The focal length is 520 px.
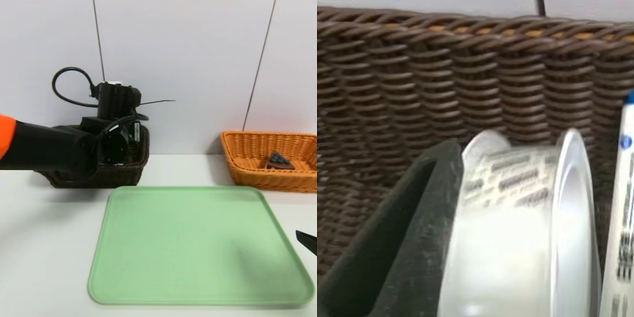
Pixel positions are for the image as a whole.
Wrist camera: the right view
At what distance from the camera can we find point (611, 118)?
9.50 inches

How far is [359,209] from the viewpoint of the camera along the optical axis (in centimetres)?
30.4

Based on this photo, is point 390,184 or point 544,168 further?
point 390,184

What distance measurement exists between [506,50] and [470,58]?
1.8 cm

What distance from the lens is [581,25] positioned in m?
0.215

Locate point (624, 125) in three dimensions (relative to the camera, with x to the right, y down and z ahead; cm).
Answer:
(6.4, -1.4, 21.6)

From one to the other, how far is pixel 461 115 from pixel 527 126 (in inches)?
1.28

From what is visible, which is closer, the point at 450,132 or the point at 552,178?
the point at 552,178

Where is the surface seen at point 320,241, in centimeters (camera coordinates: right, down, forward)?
(-7.9, 4.4, 29.6)

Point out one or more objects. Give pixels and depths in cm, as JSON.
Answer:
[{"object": "tape roll", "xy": [514, 283], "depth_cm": 15.7}, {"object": "white marker", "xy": [631, 227], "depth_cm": 20.7}]

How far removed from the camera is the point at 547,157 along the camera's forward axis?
182 mm

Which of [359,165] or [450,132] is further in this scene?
[359,165]

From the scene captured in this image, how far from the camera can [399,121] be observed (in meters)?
0.276

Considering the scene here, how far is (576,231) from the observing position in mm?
201

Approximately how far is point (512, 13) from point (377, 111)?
0.089 metres

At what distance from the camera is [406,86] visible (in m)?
0.256

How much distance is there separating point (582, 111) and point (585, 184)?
43mm

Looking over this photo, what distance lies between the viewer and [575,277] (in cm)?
19.6
